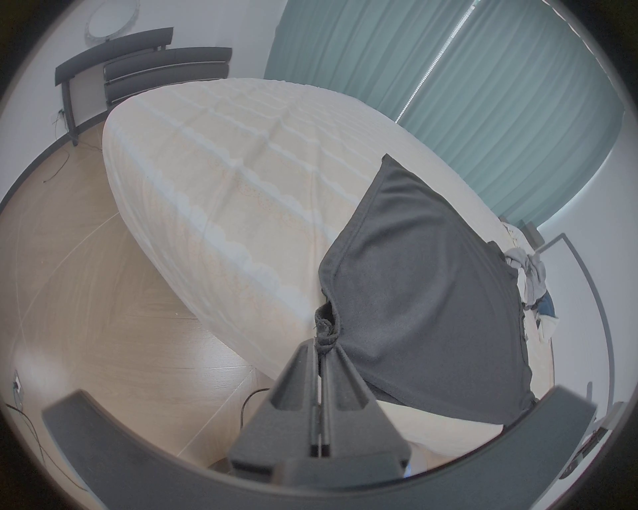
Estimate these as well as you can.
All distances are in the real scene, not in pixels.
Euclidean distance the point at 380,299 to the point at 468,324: 156 mm.
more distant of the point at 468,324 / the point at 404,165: The point at 404,165.
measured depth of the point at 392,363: 118 mm.
